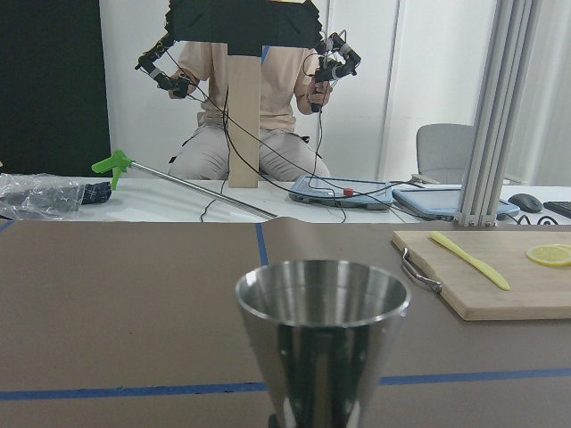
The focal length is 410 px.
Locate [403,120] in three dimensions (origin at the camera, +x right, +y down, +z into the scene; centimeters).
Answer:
(76.4, -62.1, 269.5)

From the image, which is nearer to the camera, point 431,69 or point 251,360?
point 251,360

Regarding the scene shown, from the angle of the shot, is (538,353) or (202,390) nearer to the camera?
(202,390)

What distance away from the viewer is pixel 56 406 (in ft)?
1.051

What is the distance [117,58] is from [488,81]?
2173 millimetres

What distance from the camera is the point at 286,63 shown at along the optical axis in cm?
169.1

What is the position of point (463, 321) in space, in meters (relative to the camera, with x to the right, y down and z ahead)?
(0.198, 0.117, 0.462)

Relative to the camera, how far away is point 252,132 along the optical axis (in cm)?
127.0

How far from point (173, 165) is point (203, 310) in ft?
3.637

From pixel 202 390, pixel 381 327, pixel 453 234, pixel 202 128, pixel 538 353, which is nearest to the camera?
pixel 381 327

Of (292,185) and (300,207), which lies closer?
(300,207)

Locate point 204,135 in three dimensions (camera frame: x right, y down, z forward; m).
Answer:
(-0.314, -0.311, 1.605)

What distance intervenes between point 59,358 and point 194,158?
1158 millimetres

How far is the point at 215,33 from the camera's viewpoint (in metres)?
1.168

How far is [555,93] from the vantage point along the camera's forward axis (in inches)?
93.01

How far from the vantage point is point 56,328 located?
0.413 metres

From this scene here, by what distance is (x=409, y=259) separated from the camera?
1.979 ft

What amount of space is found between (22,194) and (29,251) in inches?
16.61

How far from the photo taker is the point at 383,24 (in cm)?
247.9

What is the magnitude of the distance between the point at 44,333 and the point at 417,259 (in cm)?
46.4

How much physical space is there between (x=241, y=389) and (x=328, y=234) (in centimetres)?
38.2

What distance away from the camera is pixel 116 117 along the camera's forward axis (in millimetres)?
2408

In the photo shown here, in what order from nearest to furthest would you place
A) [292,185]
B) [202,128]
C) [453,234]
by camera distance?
[453,234] < [292,185] < [202,128]
